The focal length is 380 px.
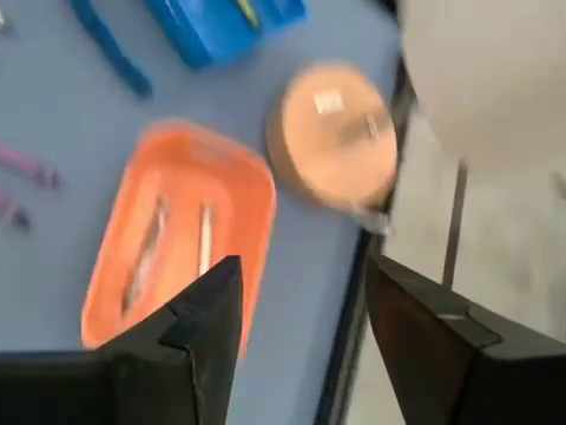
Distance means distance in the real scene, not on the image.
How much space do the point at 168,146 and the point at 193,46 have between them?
83mm

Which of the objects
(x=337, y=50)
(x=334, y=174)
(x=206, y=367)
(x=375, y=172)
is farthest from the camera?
(x=337, y=50)

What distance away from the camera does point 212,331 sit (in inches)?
2.78

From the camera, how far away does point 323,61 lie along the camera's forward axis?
40.3cm

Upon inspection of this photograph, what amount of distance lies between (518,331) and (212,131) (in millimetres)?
292

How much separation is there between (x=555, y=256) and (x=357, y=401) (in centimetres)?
244.4

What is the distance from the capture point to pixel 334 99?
0.359 m

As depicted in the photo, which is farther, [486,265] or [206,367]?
[486,265]

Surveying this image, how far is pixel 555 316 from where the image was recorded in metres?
2.217

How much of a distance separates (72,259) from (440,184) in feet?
5.872

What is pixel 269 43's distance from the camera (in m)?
0.370

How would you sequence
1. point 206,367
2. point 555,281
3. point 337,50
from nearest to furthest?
point 206,367 < point 337,50 < point 555,281

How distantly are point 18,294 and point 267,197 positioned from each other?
17.7 centimetres

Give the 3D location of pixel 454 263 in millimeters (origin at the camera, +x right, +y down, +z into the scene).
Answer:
(782, 234, 1792)

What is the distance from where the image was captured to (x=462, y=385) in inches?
2.55

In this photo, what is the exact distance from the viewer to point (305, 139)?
1.106 ft

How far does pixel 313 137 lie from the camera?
0.341m

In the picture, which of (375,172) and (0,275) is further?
(375,172)

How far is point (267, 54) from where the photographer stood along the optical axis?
36.6 centimetres

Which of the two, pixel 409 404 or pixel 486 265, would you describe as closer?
pixel 409 404

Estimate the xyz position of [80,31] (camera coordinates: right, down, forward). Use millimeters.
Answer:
(-152, -136, 279)

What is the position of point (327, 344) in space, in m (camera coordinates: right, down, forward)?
(0.041, 0.123, 0.362)

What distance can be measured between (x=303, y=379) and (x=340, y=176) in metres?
0.185
